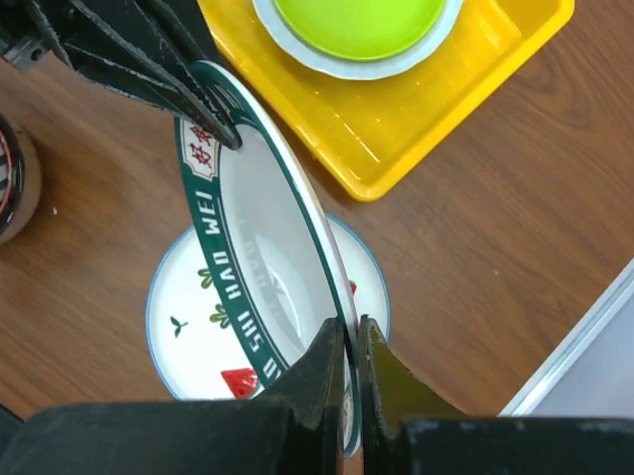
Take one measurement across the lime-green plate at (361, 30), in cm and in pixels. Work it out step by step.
Actual span ≈ 11.0 cm
Opposite edges: (293, 30), (428, 30)
Span in pixels = 428 - 293 = 135 px
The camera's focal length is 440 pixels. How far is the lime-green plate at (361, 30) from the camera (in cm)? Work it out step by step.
Depth = focal length · actual span / span in pixels = 440 · 11.0 / 135 = 35.9 cm
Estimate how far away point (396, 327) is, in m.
0.422
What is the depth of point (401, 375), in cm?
9.3
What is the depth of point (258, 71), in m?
0.330
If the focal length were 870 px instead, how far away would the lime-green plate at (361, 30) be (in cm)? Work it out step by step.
Depth = focal length · actual span / span in pixels = 870 · 11.0 / 135 = 70.9 cm
